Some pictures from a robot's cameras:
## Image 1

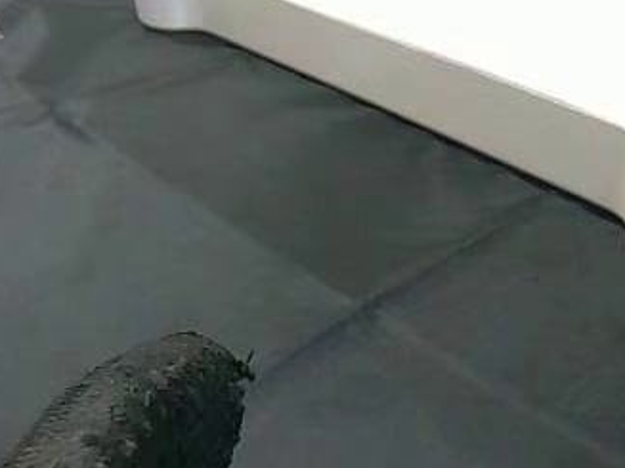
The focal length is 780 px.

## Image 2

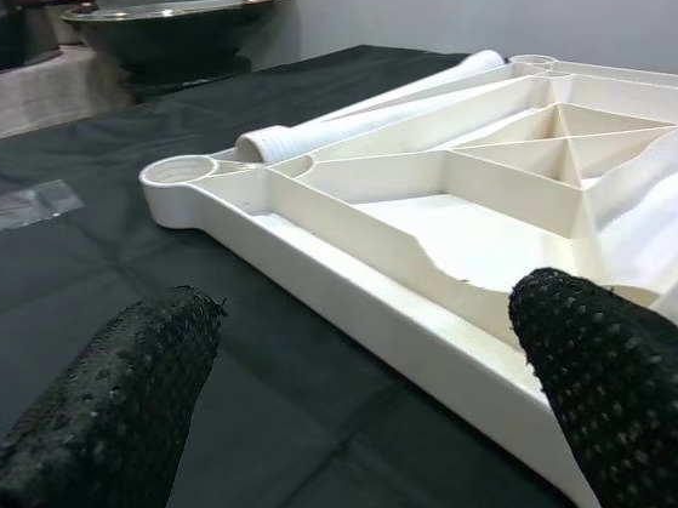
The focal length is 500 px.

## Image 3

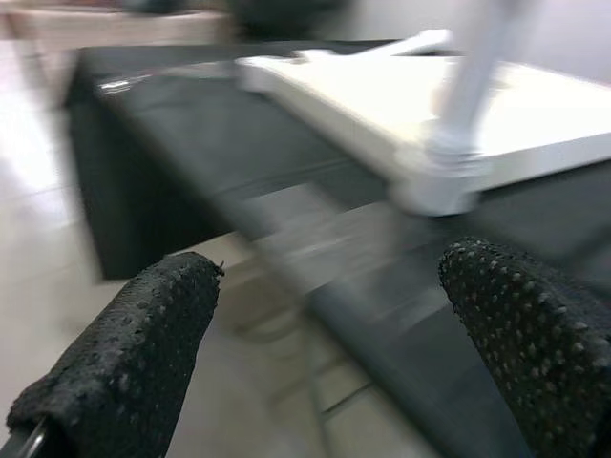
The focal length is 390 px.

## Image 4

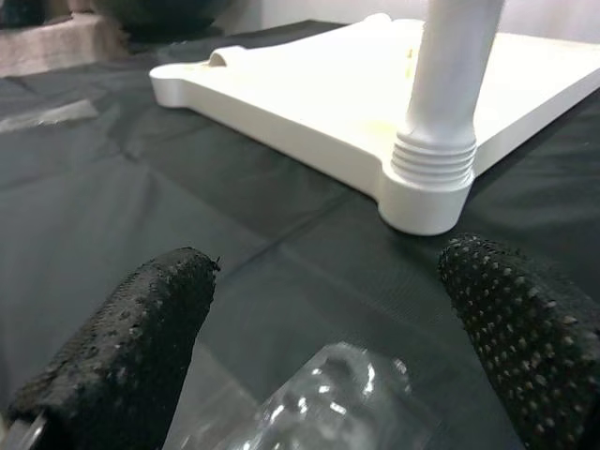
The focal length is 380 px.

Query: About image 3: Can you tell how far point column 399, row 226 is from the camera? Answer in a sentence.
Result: It's roughly 0.254 m from the lens.
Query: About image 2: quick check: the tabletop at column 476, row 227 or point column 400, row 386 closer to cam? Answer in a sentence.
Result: Point column 400, row 386 is nearer the lens.
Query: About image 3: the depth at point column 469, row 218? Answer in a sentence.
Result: The depth is 0.262 m.
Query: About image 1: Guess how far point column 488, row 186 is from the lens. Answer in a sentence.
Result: Point column 488, row 186 sits about 0.271 m away.
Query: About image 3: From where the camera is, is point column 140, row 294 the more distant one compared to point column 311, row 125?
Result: no
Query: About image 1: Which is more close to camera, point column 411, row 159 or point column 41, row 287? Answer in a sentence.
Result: Point column 41, row 287 is the nearer one.
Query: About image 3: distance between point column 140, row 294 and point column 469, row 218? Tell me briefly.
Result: About 0.236 m apart.
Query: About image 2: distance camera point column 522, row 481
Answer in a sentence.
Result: I'd estimate 0.166 m.
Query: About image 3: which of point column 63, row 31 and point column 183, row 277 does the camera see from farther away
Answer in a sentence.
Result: The farther one is point column 63, row 31.
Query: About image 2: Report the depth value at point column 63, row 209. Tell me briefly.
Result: Close to 0.360 m.
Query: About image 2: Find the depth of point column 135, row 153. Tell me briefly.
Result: About 0.456 m.
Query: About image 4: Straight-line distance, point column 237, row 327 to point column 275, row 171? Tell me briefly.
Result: Just about 0.146 m.
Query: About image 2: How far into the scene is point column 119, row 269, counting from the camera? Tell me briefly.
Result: Estimated at 0.288 m.
